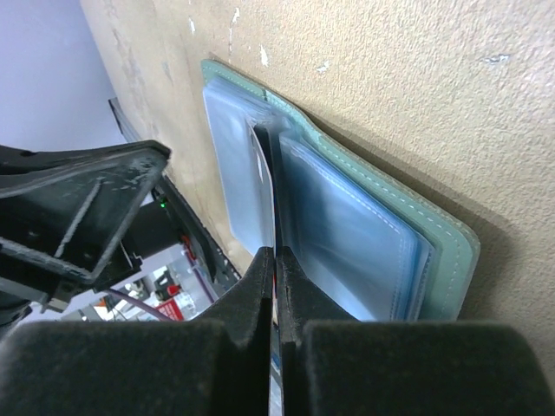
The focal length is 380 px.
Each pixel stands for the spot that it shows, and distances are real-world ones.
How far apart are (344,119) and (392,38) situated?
0.032m

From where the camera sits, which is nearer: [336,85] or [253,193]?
[336,85]

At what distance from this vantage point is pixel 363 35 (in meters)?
0.095

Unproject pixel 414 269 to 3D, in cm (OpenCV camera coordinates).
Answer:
(3.6, 1.6, 9.9)

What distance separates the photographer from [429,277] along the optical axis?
97 mm

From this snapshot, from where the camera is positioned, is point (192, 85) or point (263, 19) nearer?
point (263, 19)

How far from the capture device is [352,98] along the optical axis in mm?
109

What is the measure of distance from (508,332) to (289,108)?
114 mm

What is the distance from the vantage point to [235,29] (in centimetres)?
15.3

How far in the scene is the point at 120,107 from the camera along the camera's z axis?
0.617 metres

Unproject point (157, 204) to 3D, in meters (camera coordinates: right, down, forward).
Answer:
(-0.148, -0.005, 0.463)

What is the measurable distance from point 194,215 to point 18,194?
0.775ft

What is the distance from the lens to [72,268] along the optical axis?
206mm

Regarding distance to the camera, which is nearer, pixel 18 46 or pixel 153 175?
pixel 153 175

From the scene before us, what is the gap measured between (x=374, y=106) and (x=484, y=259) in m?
0.049

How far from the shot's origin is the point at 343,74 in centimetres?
10.8

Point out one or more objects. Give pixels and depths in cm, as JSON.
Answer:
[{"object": "card", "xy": [272, 217], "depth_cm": 16.5}, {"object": "holder", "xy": [442, 251], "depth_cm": 9.1}]

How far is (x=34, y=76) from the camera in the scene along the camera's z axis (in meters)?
0.564
